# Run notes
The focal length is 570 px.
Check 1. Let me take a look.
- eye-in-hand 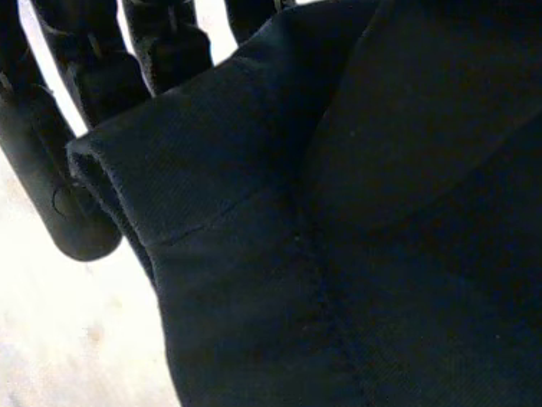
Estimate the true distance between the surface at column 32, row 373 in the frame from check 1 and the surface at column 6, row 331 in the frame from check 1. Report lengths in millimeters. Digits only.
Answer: 51
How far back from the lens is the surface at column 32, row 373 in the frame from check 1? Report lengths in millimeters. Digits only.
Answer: 514
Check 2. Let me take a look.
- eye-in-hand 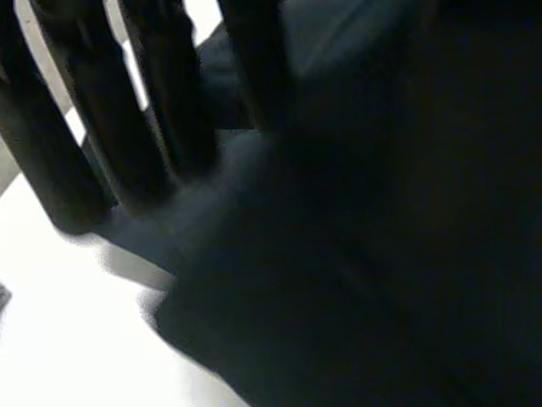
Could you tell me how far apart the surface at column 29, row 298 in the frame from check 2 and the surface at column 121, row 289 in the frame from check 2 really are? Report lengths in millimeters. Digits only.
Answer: 113
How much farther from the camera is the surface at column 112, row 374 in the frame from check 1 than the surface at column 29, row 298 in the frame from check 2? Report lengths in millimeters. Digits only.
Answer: 118
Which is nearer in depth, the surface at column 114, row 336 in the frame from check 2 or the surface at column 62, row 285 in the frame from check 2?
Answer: surface at column 114, row 336 in the frame from check 2
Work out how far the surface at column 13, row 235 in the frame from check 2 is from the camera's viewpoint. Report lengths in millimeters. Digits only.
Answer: 513
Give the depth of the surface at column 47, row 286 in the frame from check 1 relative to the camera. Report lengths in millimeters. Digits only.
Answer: 553
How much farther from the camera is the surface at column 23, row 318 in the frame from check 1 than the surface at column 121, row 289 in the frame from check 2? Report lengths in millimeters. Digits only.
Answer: 211
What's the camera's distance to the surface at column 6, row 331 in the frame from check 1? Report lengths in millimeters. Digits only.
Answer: 529
